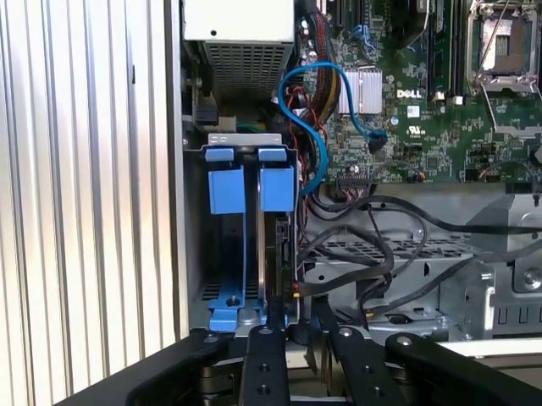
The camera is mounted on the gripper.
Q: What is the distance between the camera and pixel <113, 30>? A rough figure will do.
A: About 33 cm
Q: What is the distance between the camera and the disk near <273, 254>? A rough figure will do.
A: About 22 cm
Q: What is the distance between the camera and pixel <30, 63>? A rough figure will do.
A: About 32 cm
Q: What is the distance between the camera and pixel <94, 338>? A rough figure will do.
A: About 34 cm
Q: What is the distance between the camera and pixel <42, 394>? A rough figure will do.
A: About 34 cm
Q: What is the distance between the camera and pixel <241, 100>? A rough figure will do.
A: About 33 cm
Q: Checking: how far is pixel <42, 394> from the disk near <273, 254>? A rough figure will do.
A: About 31 cm
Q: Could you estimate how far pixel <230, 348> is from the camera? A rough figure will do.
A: About 11 cm
